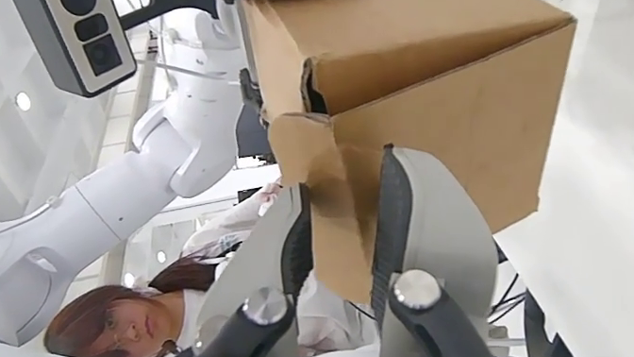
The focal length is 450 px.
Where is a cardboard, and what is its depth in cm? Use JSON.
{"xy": [435, 58], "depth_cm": 12.9}
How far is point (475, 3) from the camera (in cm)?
14.4
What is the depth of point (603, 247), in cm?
24.7
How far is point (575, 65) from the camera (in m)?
0.234
